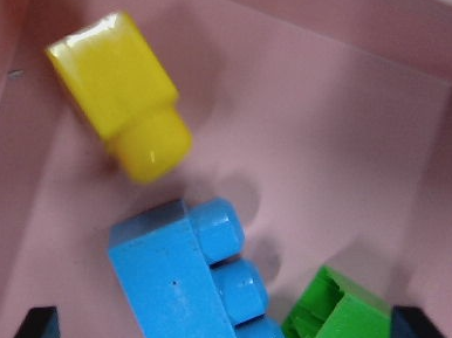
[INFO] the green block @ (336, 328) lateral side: right
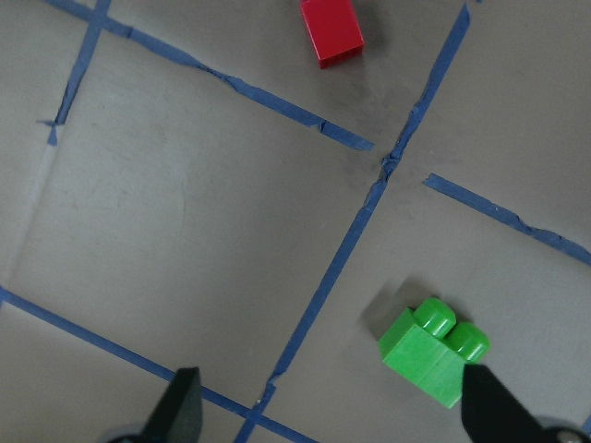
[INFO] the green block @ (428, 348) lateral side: right
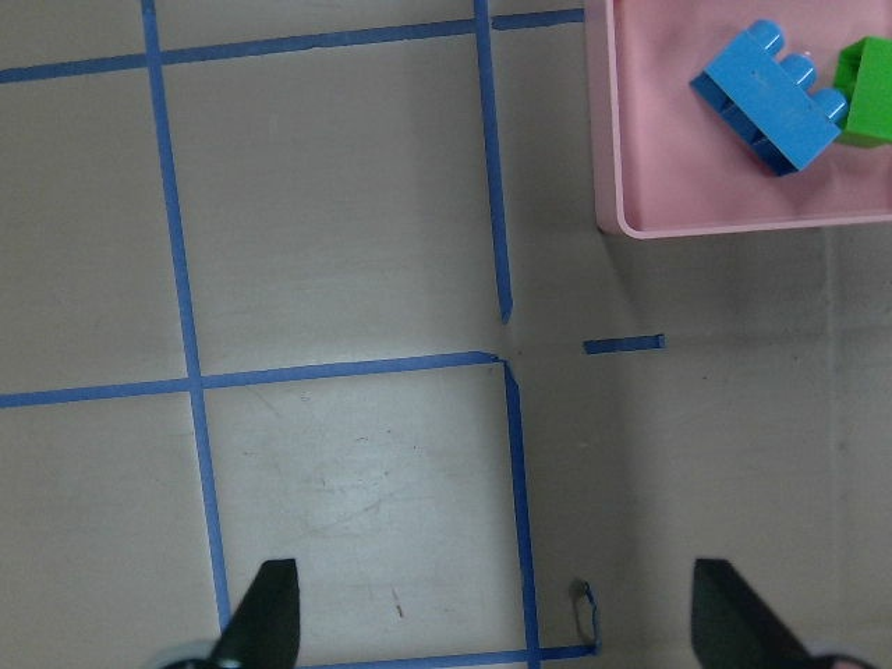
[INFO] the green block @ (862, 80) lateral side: right
